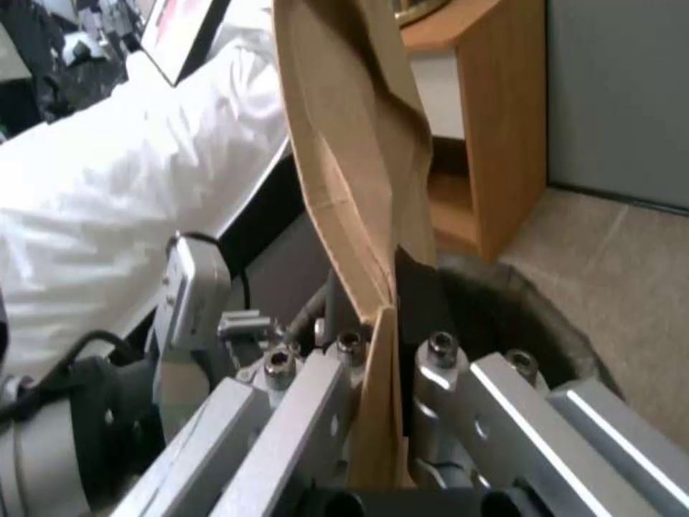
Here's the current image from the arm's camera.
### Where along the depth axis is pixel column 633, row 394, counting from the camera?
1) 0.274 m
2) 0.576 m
2)

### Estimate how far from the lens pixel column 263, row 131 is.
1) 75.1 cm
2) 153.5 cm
1)

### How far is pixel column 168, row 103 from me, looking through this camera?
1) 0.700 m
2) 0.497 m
1)

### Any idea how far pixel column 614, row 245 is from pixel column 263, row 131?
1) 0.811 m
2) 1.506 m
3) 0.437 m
1)

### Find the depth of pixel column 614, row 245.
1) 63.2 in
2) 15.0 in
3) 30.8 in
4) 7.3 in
3)

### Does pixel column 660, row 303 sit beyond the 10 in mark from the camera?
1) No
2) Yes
2)

